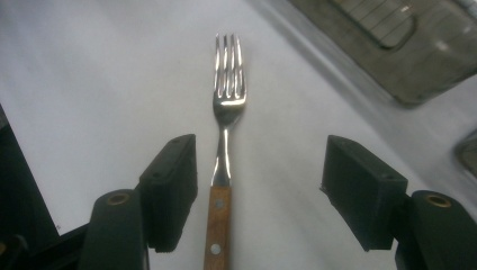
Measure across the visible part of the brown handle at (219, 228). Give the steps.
Real size ≈ 1.3 cm
Opposite edges: (207, 227), (228, 229)
Size in the image = √((228 - 207)² + (229 - 227)²) = 21 px
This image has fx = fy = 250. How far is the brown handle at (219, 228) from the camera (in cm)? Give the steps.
Distance from the camera = focal length · real size / size in the image = 250 · 1.3 / 21 = 15.5 cm
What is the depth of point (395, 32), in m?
0.12
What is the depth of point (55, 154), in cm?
18.8
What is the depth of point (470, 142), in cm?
14.6
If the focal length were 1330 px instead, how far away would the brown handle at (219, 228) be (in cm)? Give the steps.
Distance from the camera = focal length · real size / size in the image = 1330 · 1.3 / 21 = 82.3 cm
